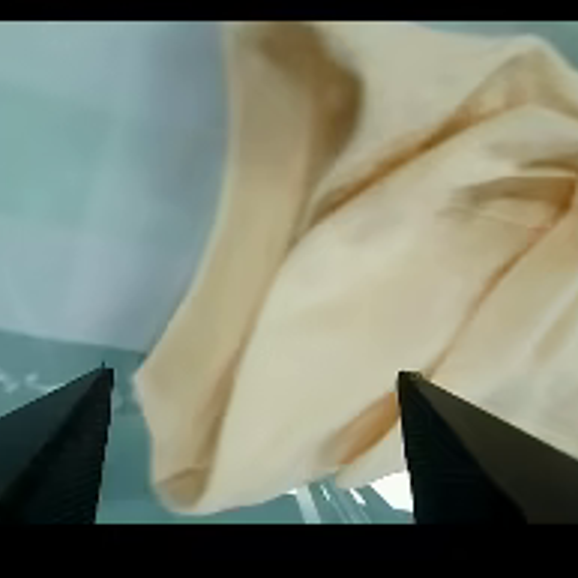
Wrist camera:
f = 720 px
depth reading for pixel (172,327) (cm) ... 24.2
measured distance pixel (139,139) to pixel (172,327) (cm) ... 6.5
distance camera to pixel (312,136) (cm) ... 22.7
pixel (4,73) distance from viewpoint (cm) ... 19.2
